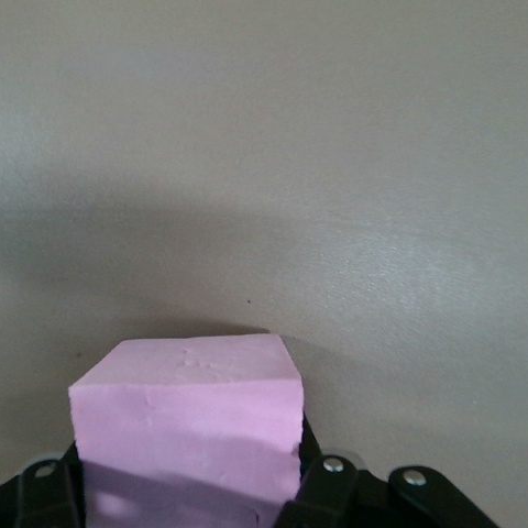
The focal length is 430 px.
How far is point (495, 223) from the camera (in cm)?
17.2
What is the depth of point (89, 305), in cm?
17.7
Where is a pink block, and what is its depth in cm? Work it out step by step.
Location: (188, 424)
Opposite edges: (75, 431), (301, 431)
Span in pixels = 301 − 75 = 226 px
True span ≈ 6.1 cm
Distance from the camera = focal length × true span ÷ span in pixels = 430 × 6.1 ÷ 226 = 11.6 cm
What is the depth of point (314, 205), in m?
0.17
